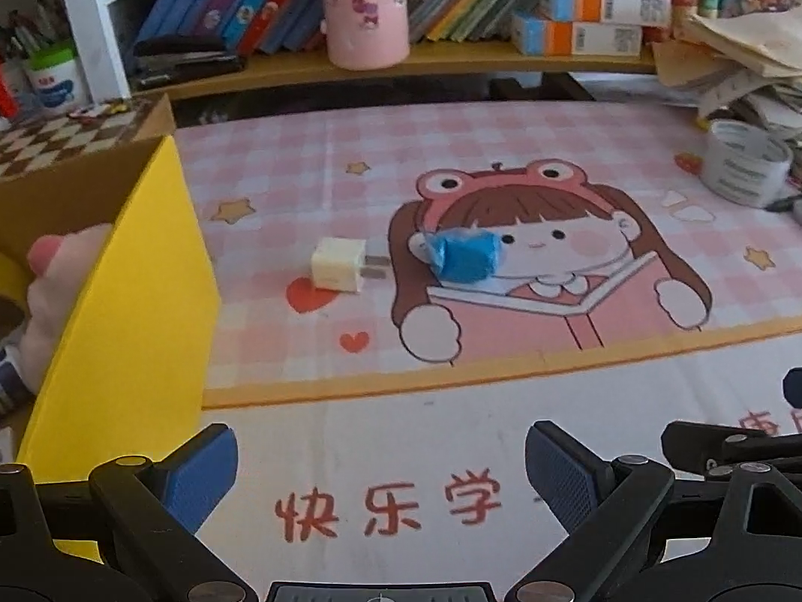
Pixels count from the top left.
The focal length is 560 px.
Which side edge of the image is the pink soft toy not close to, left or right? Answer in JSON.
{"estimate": "right"}
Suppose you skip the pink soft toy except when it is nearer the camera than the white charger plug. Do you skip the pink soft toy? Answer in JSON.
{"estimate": "no"}
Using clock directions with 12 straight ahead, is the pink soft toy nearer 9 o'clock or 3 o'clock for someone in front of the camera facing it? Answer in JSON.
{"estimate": "3 o'clock"}
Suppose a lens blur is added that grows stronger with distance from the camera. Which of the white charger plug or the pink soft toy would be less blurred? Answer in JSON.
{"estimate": "the pink soft toy"}
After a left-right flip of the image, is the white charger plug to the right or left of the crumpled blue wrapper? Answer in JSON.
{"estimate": "right"}
